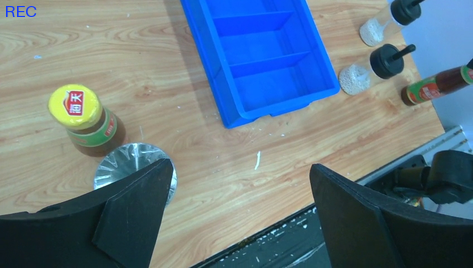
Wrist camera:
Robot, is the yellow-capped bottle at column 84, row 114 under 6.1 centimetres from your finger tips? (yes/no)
No

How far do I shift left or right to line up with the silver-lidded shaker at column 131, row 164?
I'd say 9.6 centimetres to the left.

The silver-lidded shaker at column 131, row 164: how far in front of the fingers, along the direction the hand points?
3.3 centimetres along the approach axis.

